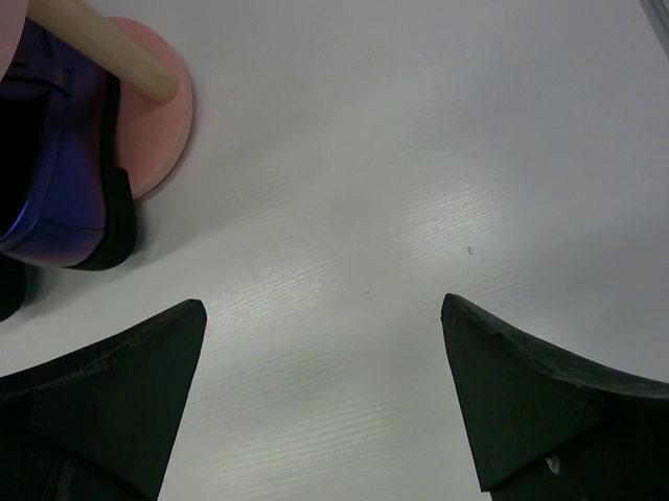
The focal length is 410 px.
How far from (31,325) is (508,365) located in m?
0.474

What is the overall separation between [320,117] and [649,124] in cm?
26.7

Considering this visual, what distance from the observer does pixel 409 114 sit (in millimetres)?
358

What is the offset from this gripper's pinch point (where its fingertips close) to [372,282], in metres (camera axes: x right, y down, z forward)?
(0.036, 0.005, 0.204)

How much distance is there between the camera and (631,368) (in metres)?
0.310

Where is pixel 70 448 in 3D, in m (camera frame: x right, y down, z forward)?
(-0.049, 0.036, 0.075)

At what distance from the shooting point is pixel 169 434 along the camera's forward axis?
119 mm

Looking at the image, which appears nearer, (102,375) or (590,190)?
(102,375)

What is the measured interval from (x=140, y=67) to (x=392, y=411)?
1.135 ft

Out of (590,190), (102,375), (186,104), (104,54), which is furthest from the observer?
(186,104)

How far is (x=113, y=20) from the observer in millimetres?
398

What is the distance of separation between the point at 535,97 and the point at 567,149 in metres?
0.051

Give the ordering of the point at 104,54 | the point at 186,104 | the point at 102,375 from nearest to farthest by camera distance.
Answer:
the point at 102,375 < the point at 104,54 < the point at 186,104

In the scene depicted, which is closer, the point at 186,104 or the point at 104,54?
the point at 104,54

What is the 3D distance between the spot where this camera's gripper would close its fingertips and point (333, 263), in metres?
0.212

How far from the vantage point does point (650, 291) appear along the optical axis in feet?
1.025

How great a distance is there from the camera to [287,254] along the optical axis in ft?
1.209

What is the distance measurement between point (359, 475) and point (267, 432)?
0.283 ft

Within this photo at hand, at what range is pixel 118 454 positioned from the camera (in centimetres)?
9.1

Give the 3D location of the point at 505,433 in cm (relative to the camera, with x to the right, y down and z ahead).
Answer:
(3.9, 4.2, 9.4)

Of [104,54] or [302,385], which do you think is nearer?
[104,54]

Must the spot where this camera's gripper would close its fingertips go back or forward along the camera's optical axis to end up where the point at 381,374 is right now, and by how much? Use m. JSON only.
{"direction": "forward", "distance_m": 0.196}

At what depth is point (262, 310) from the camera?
36.9 cm

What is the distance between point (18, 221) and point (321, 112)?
247mm

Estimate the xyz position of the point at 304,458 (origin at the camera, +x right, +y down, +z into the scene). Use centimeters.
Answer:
(-2.7, 17.6, 35.2)

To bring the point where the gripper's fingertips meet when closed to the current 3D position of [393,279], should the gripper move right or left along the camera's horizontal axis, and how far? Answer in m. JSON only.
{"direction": "right", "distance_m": 0.053}

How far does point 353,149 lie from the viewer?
0.365 m
